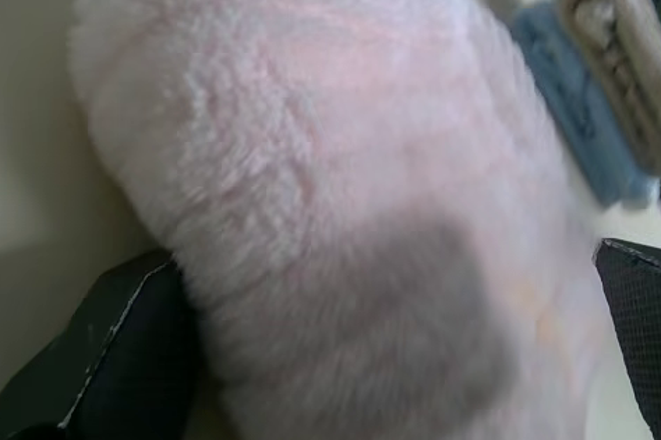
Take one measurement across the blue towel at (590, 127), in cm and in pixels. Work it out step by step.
Physical size ≈ 16.2 cm
Opposite edges: (520, 11), (637, 205)
Size in pixels = √((637 − 520)² + (205 − 11)²) = 227 px
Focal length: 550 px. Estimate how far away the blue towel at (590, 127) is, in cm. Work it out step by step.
Depth = focal length × physical size / size in pixels = 550 × 16.2 / 227 = 39.3 cm
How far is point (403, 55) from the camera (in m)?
0.11
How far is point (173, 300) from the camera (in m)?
0.08
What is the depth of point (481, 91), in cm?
14.6
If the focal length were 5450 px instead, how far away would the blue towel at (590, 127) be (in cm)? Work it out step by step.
Depth = focal length × physical size / size in pixels = 5450 × 16.2 / 227 = 388.9 cm
